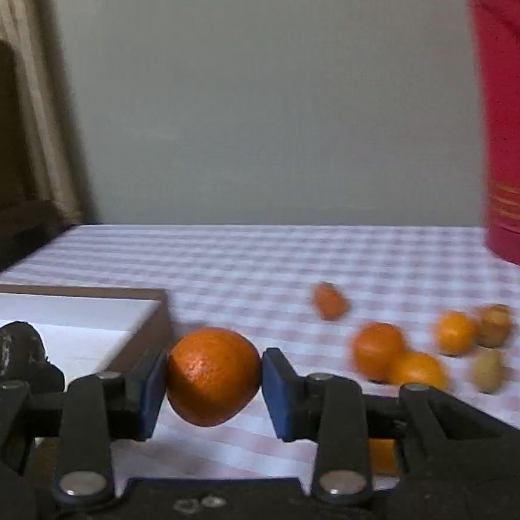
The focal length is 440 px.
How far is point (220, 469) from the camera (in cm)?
23.4
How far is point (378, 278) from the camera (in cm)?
41.8
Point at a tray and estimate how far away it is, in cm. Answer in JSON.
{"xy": [60, 319], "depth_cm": 42.7}
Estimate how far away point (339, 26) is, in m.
0.500
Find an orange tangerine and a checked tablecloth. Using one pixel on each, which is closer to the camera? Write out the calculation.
Orange tangerine: at (212, 374), depth ≈ 12.9 cm
Checked tablecloth: at (403, 266), depth ≈ 42.7 cm
Comparison: 12.9 < 42.7
Closer to the camera: orange tangerine
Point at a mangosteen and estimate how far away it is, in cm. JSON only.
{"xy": [15, 350], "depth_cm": 19.2}
